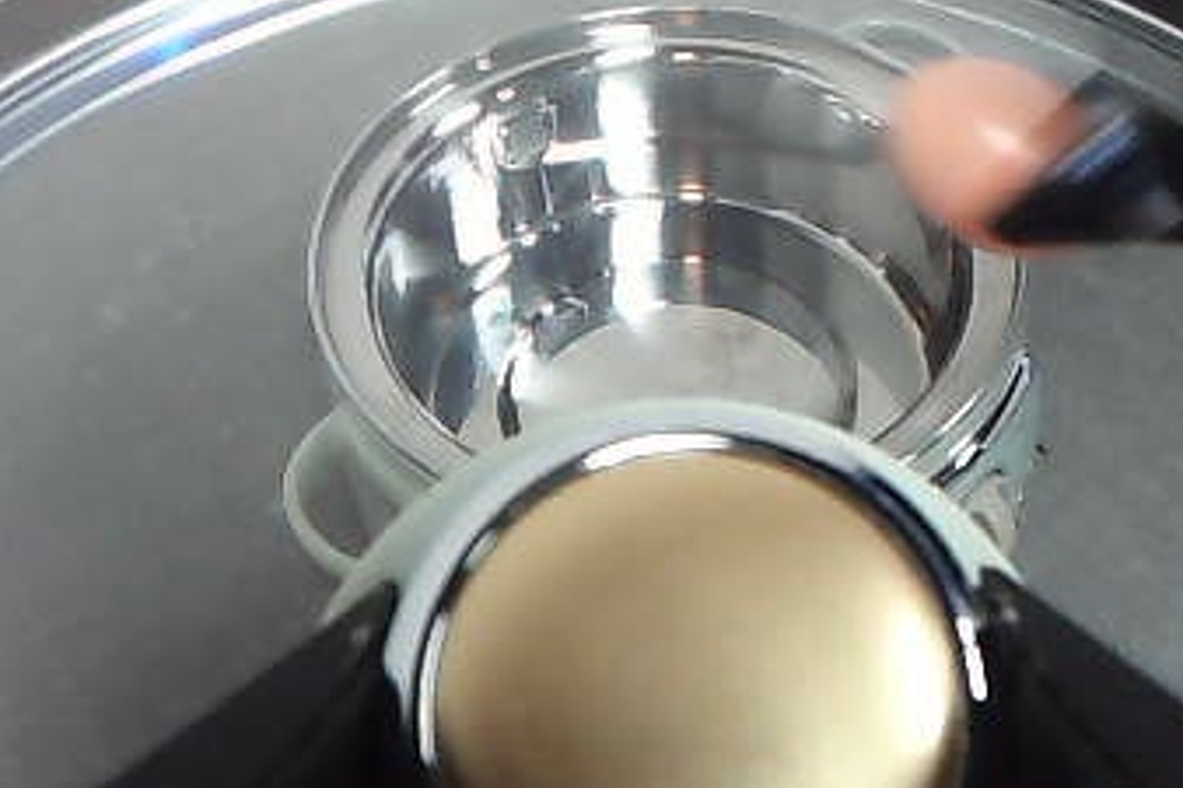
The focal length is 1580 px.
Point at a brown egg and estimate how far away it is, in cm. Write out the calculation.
Location: (981, 127)
Edge pixels: (920, 208), (1025, 67)
Apparent size = √((1025 − 920)² + (208 − 67)²) = 176 px
Actual size ≈ 2.8 cm
Distance = focal length × actual size / apparent size = 1580 × 2.8 / 176 = 25.1 cm
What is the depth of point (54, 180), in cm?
23.4
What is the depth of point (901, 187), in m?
0.269
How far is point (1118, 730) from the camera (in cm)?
10.0
